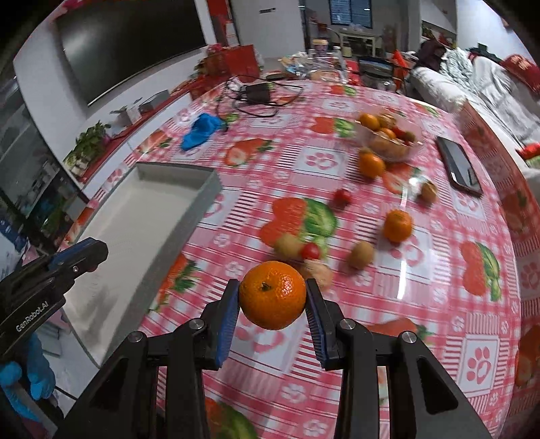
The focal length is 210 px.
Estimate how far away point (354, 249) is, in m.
0.185
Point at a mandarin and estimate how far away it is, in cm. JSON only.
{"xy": [272, 294], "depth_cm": 10.1}
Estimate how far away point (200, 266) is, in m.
0.219
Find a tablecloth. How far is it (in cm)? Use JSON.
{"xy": [388, 304], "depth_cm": 16.6}
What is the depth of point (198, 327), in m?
0.073
